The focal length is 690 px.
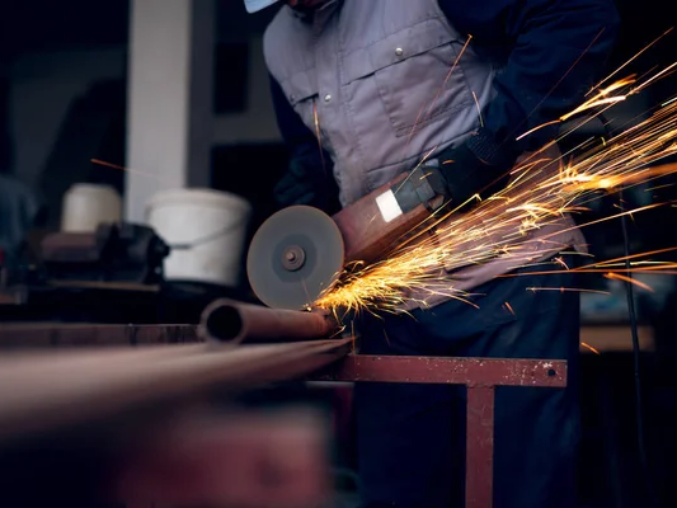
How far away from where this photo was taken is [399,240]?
5.32 feet

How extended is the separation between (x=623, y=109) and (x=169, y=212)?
2.15 m

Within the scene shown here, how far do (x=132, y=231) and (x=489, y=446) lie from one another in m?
1.69

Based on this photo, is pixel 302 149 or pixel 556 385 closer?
pixel 556 385

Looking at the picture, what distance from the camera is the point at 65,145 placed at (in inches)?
201

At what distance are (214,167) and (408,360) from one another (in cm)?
384

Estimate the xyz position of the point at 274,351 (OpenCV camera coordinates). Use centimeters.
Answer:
(-9, 14, 98)

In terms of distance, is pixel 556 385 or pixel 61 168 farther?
pixel 61 168

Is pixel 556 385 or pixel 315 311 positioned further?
pixel 315 311

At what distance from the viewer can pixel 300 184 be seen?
1.96 m

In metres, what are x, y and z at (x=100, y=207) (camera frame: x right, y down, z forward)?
(-1.04, -0.20, 3.05)

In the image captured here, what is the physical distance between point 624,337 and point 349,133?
1.77 metres

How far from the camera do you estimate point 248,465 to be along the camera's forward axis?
94cm

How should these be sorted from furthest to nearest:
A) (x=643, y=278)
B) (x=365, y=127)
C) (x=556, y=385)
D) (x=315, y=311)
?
(x=643, y=278), (x=365, y=127), (x=315, y=311), (x=556, y=385)

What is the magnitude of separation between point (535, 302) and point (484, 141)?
0.38m

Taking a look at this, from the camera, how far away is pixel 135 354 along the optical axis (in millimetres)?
832

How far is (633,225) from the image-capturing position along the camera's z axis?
2942 mm

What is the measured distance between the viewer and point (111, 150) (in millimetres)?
4830

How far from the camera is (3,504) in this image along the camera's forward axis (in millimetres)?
441

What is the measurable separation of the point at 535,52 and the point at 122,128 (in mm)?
3946

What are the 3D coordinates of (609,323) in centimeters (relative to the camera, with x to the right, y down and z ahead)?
(115, 29, 296)

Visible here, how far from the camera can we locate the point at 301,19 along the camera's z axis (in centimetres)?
179

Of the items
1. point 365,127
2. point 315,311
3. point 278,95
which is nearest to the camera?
point 315,311
